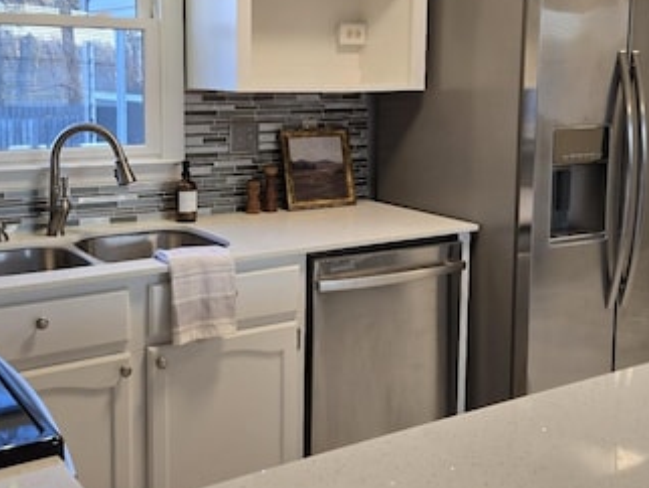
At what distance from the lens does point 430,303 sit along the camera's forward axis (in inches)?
110

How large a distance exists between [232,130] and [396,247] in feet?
2.49

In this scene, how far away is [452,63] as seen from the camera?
2914 mm

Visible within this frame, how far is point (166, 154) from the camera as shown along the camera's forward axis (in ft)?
9.37

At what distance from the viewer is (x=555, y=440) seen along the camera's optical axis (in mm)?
1098

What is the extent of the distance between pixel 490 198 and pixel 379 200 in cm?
62

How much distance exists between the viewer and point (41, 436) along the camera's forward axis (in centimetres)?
109

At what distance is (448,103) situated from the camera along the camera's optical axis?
2.95m

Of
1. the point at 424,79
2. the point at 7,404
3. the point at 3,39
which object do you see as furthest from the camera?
the point at 424,79

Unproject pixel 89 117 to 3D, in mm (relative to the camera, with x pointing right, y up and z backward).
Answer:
(-789, 424, -2746)

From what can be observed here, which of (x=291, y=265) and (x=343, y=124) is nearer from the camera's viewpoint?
(x=291, y=265)

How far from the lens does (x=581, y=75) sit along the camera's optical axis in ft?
8.97

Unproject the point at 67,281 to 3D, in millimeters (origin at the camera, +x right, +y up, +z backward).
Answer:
(-638, -90, -2067)

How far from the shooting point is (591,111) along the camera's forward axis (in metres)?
2.79

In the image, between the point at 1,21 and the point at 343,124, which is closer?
the point at 1,21

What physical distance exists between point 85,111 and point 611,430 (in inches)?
82.9

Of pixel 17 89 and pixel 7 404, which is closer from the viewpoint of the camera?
pixel 7 404

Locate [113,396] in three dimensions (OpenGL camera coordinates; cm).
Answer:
(-55, -39, -220)

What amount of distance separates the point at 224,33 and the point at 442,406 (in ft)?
4.76

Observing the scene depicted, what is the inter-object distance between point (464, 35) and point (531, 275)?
33.7 inches

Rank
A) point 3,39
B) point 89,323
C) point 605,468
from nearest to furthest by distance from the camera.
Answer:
point 605,468 → point 89,323 → point 3,39

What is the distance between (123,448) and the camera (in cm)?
224

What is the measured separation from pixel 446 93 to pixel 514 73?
343 mm
